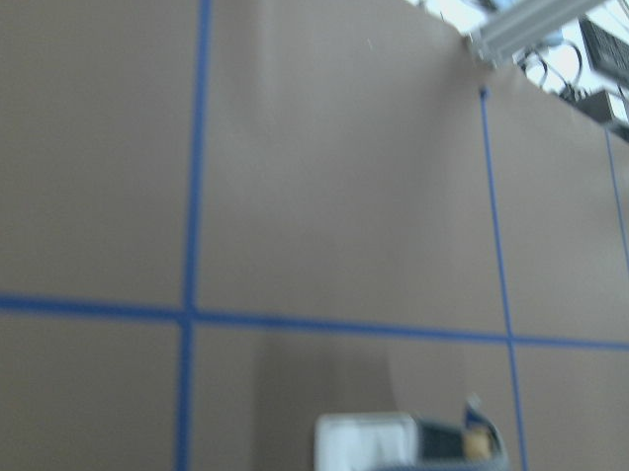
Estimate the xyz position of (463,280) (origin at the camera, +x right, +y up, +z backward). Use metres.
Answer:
(0.168, -0.052, -0.521)

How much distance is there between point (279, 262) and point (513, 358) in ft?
1.119

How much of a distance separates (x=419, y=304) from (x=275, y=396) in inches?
7.41

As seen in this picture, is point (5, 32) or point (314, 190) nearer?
point (5, 32)

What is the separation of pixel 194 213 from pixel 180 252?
0.032 m

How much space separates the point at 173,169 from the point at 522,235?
0.471 metres

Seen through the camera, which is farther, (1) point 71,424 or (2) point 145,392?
(2) point 145,392

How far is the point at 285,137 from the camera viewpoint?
1.339ft

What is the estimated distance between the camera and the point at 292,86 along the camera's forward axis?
42.3cm

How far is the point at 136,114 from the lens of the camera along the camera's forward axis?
332mm

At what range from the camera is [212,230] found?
35.1cm

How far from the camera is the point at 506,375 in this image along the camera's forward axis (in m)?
0.537

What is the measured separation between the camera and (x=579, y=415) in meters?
0.614

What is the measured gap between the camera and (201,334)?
0.331 m

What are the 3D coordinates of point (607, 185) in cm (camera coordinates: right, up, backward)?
(51.9, 8.9, -81.2)

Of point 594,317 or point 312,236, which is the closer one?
point 312,236

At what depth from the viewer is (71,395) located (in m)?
0.277

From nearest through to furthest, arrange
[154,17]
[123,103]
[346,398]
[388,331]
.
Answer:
[123,103] → [154,17] → [346,398] → [388,331]

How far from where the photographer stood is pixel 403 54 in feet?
1.738

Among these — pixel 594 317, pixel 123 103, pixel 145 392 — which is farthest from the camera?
pixel 594 317

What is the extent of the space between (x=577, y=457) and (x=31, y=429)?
24.72 inches

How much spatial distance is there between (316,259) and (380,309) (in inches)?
3.36

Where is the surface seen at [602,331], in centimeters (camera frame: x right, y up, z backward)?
(44.0, -14.7, -70.0)
